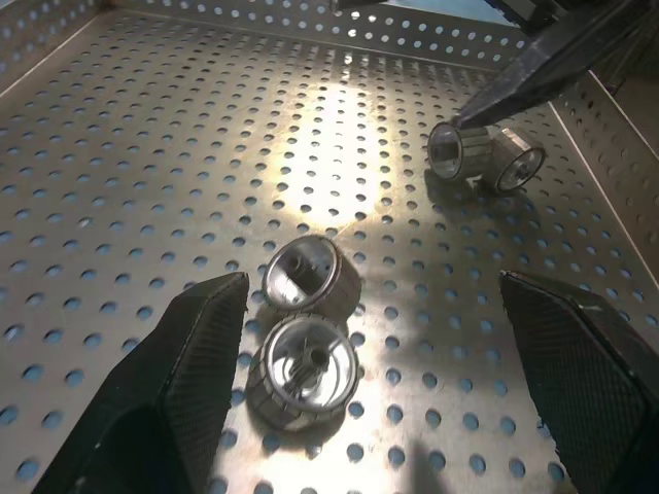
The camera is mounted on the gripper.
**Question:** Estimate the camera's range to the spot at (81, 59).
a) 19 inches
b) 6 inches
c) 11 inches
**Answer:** c

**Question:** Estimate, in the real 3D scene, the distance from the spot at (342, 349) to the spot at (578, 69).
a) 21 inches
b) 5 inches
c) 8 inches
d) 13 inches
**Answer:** b

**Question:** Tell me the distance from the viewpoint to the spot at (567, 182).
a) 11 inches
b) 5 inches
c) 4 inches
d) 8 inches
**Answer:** a

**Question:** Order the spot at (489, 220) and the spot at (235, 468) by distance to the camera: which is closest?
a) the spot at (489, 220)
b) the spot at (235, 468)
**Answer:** b

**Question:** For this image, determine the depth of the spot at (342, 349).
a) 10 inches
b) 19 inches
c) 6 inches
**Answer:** c

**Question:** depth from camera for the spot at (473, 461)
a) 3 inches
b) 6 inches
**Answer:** b

